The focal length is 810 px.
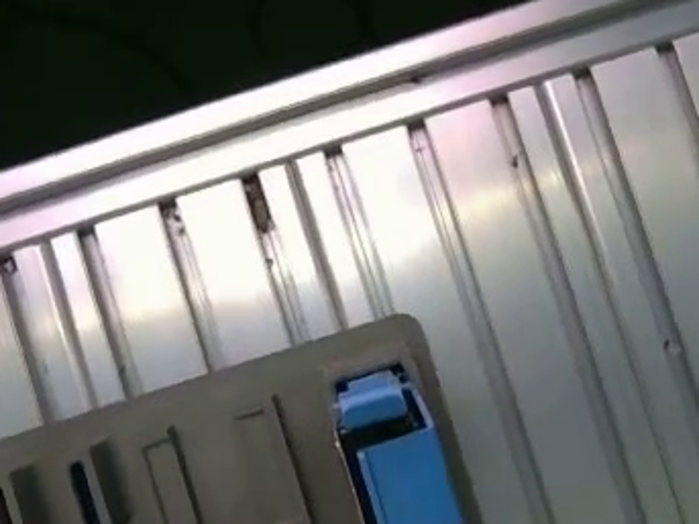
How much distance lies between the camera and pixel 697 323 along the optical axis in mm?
363

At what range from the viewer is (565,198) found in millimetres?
370

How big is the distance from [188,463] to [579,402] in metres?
0.176

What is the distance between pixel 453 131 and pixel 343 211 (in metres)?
0.062

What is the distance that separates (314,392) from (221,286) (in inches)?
2.56

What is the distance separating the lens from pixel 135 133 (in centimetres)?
37.5

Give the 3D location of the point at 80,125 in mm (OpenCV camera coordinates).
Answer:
(-407, -206, 1230)

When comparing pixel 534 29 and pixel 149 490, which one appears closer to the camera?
pixel 149 490

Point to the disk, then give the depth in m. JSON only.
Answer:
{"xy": [400, 484], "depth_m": 0.202}

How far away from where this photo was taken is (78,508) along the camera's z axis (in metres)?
0.351

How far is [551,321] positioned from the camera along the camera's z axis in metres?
0.364

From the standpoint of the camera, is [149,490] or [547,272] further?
[547,272]

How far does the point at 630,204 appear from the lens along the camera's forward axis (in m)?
0.371

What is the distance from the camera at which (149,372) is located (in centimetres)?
36.5

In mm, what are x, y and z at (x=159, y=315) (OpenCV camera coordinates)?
(-87, 24, 368)

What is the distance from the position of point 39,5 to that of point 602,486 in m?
1.178

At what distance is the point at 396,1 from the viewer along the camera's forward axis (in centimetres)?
123.2
